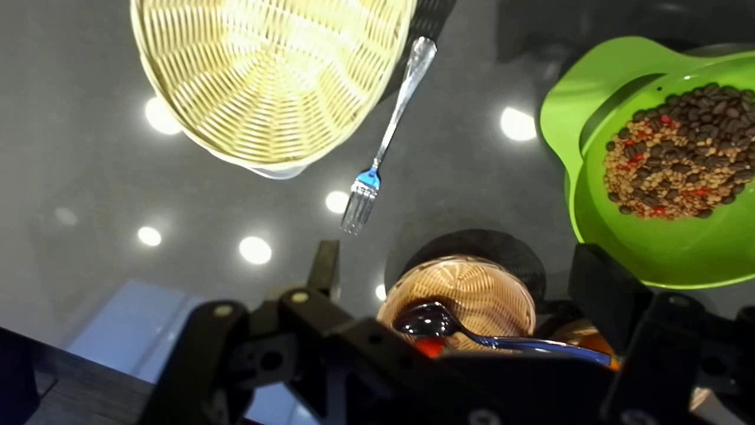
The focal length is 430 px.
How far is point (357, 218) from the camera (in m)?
0.467
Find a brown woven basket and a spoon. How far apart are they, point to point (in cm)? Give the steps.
Brown woven basket: pixel (465, 279), depth: about 48.3 cm
Spoon: pixel (428, 319), depth: about 48.9 cm
Offset across the image: about 6.1 cm
Depth offset = 48.9 - 48.3 = 0.6 cm
Distance = sqrt(offset across the image^2 + depth offset^2) = sqrt(6.1^2 + 0.6^2) = 6.1 cm
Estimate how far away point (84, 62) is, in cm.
41.5
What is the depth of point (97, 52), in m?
0.407
